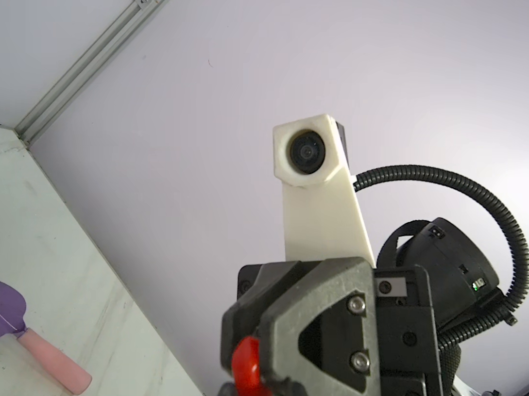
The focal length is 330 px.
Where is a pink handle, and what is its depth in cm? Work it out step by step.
Pixel: (56, 362)
Endpoints: (22, 334), (86, 388)
Size in the image = √((86 − 22)² + (388 − 334)²) = 84 px
True size ≈ 10.0 cm
Distance = focal length × true size / size in the image = 330 × 10.0 / 84 = 39.3 cm
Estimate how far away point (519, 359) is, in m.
0.619
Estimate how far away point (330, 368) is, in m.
0.138
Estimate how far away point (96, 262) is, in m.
0.614
